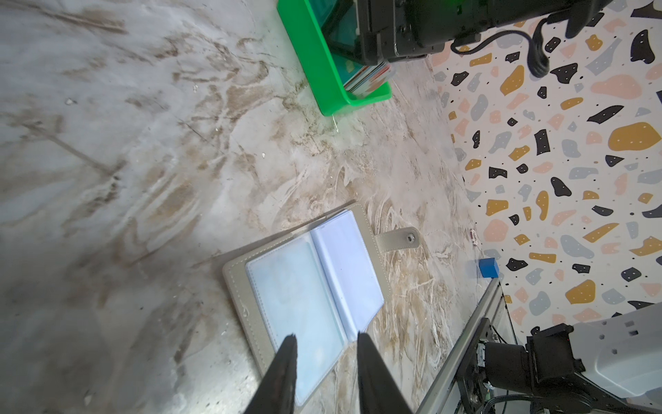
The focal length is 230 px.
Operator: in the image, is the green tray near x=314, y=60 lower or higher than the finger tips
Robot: higher
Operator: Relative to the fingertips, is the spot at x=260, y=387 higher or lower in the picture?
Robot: lower
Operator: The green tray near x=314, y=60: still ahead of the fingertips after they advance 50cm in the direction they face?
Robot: no
